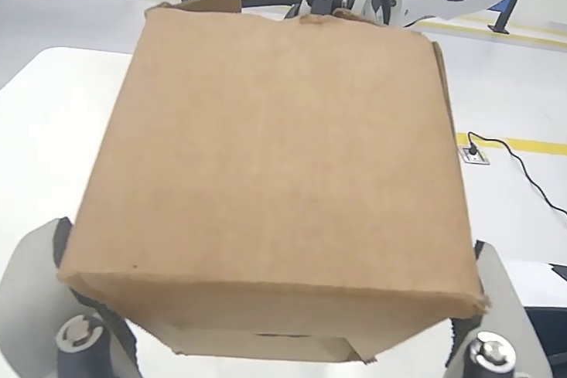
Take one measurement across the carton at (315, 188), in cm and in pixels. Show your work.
Real size ≈ 8.6 cm
Endpoints: (90, 176), (465, 196)
Apparent size = √((465 − 90)² + (196 − 176)²) = 376 px
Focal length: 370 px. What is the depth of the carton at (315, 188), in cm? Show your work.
Distance from the camera = focal length × real size ÷ apparent size = 370 × 8.6 ÷ 376 = 8.5 cm
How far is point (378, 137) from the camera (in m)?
0.092
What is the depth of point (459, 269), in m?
0.078
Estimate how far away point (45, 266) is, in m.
0.092
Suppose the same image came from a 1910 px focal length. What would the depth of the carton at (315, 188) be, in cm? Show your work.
Distance from the camera = focal length × real size ÷ apparent size = 1910 × 8.6 ÷ 376 = 43.7 cm
